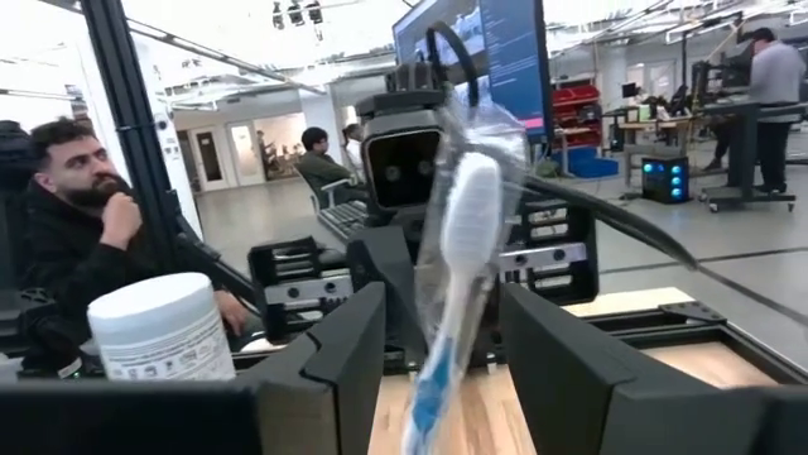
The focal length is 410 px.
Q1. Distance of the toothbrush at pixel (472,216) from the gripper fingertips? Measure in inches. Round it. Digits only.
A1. 1

